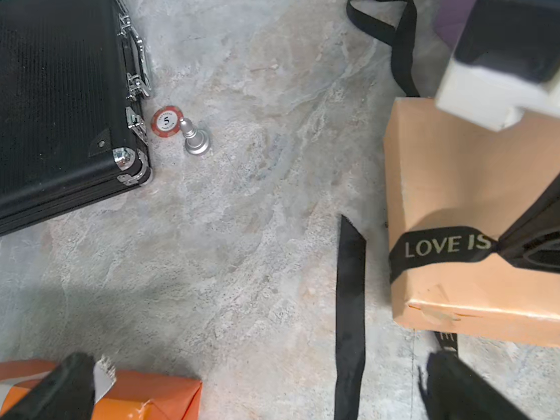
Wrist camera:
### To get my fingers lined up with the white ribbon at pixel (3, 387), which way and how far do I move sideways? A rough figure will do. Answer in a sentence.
My estimate is 16 centimetres to the left.

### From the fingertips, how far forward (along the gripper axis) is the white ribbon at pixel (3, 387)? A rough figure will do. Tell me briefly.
Approx. 7 centimetres.

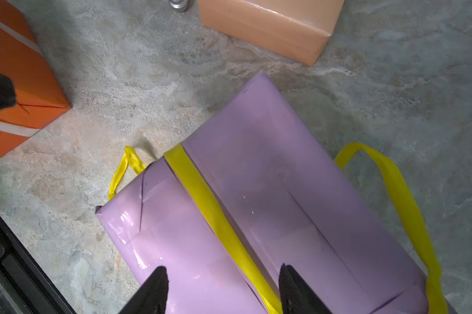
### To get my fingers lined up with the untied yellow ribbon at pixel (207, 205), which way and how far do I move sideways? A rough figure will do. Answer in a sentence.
My estimate is 1 centimetre to the left.

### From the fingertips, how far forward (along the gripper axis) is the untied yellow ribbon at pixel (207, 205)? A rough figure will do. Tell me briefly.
Approx. 4 centimetres.

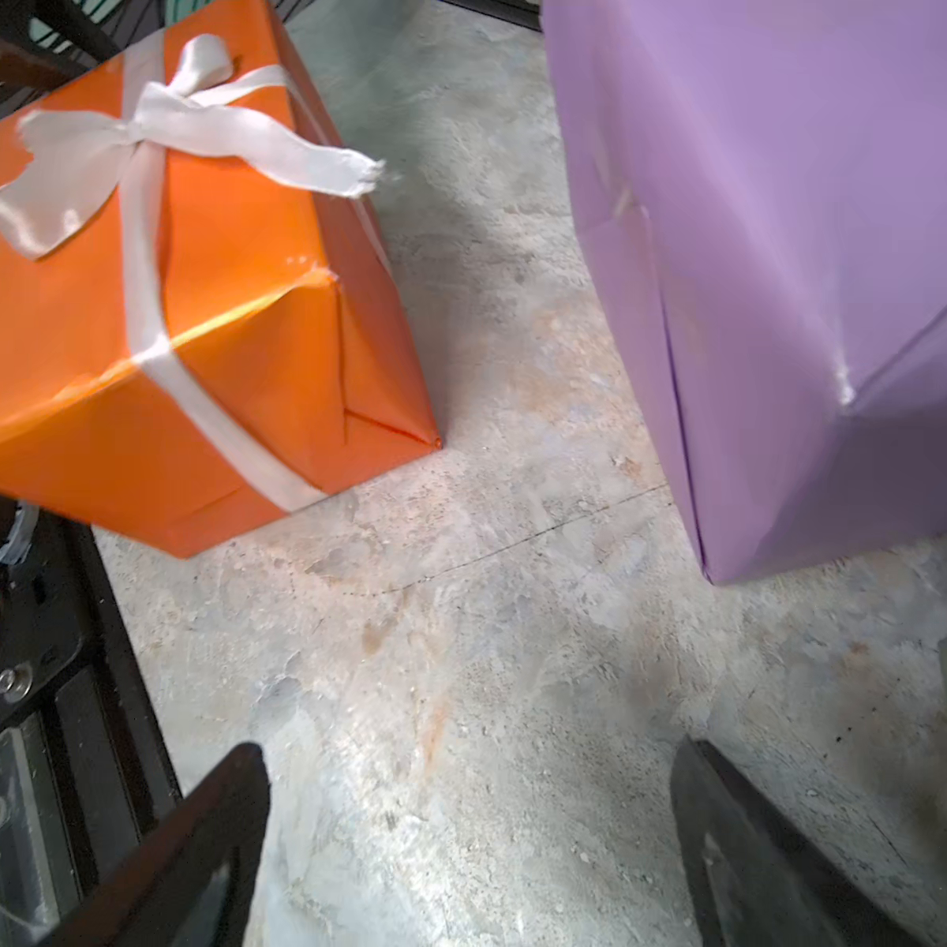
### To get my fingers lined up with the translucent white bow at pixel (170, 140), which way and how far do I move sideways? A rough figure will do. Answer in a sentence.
My estimate is 10 centimetres to the left.

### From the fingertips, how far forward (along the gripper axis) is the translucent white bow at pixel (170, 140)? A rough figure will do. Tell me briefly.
Approx. 14 centimetres.

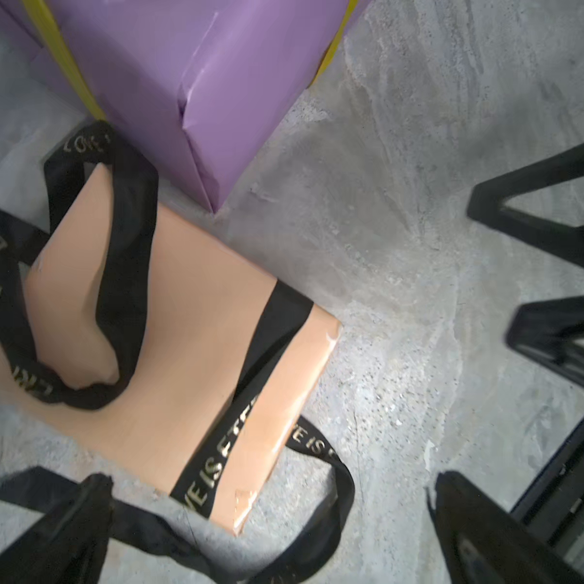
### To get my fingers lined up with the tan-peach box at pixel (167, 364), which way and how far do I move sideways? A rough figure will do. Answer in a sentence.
My estimate is 6 centimetres to the left.

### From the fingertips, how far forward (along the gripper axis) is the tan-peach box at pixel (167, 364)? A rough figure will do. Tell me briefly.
Approx. 9 centimetres.

